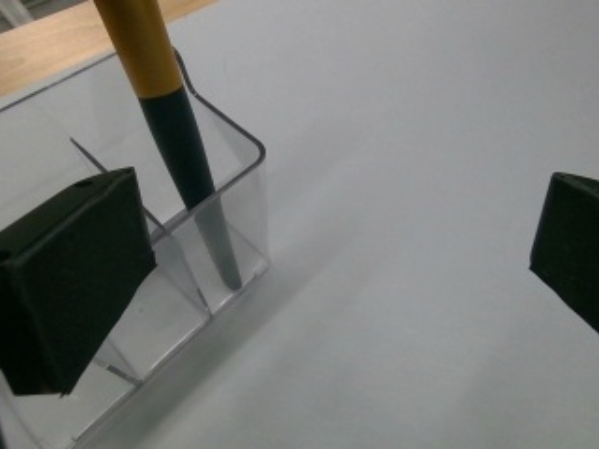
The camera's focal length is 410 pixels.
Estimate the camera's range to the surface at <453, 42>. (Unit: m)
0.317 meters
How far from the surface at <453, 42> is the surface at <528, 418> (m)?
0.273 meters
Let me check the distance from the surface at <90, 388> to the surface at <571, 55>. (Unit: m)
0.395 meters
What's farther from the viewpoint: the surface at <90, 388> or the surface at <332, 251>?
the surface at <332, 251>
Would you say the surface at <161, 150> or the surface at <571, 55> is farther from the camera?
the surface at <571, 55>
